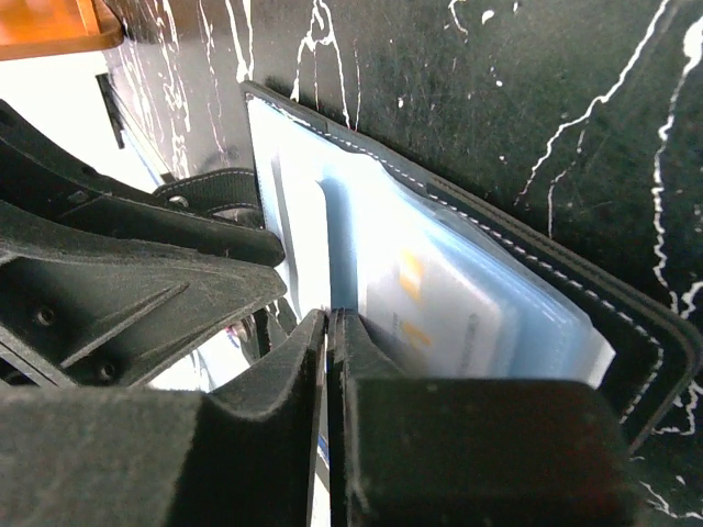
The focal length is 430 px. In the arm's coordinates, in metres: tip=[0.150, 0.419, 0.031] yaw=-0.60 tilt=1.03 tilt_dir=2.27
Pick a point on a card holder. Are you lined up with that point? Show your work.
Card holder: at (657, 346)
Going straight down, the gripper lands at: (341, 310)
Offset right in the image ≈ 0.083 m
Offset up in the image ≈ 0.056 m (measured in the arm's xy plane; from this camera angle, the point appears below the landing spot)
Image right, in the arm's axes = (cos(yaw), sin(yaw)) = (cos(-0.60), sin(-0.60)) = (0.825, -0.565)
Image up, in the arm's axes = (-sin(yaw), cos(yaw)) = (0.565, 0.825)
Move = offset right · image right + offset up · image up = 0.083 · (0.825, -0.565) + 0.056 · (0.565, 0.825) = (0.100, -0.001) m
Target = tip + move = (0.150, 0.419) + (0.100, -0.001) = (0.250, 0.418) m
Distance to move = √(0.100² + (-0.001)²) = 0.100 m
Lined up (within 0.02 m)? 0.100 ≥ 0.02, so no
